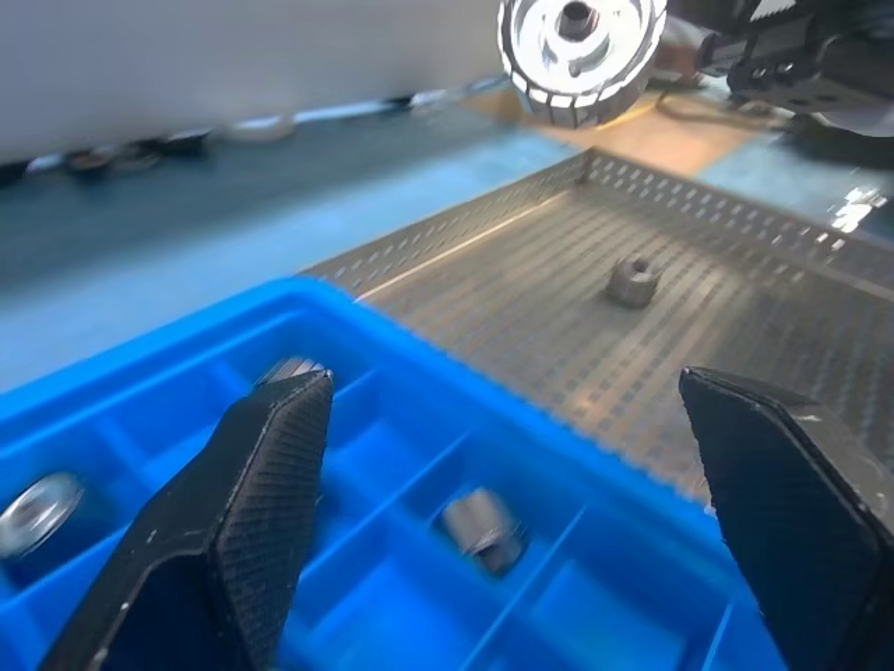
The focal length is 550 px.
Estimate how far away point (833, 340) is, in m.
0.391
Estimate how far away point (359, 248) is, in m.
0.374
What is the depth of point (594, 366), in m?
0.342
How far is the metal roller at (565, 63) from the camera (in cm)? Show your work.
True size ≈ 6.5 cm
Edge pixels: (503, 63), (650, 63)
Size in the image = 650 − 503 = 147 px
Depth = focal length × true size ÷ size in the image = 550 × 6.5 ÷ 147 = 24.3 cm
